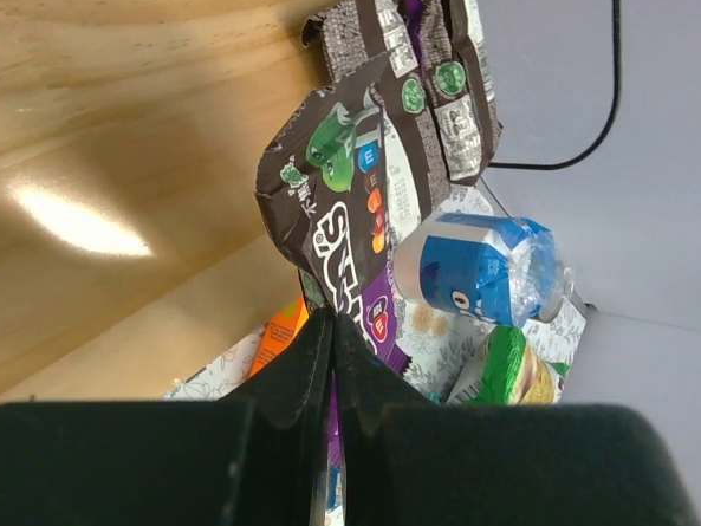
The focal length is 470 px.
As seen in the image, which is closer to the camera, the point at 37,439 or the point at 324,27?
the point at 37,439

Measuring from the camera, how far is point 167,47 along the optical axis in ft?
0.520

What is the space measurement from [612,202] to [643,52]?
248 mm

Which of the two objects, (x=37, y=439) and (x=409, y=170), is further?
(x=409, y=170)

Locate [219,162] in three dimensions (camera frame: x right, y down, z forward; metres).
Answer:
(-0.051, -0.039, 0.178)

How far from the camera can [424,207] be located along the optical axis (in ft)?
0.786

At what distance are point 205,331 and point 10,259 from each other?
0.235 ft

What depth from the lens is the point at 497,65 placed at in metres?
0.416

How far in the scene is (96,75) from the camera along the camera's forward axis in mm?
145

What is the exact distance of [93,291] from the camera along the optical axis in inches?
6.07

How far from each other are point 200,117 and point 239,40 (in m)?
0.034

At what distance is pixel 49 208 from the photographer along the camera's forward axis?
0.142 meters

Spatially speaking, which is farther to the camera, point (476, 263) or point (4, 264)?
point (476, 263)

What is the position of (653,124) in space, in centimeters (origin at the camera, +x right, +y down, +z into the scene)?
(26.3, -12.0, 40.6)

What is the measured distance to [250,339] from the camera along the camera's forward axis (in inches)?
15.61

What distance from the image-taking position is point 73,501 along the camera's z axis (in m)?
0.029

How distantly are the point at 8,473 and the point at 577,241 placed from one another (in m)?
0.759

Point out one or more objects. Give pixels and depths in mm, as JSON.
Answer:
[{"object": "blue wrapped can", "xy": [476, 266], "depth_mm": 435}, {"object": "purple candy bag", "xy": [382, 313], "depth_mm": 162}]
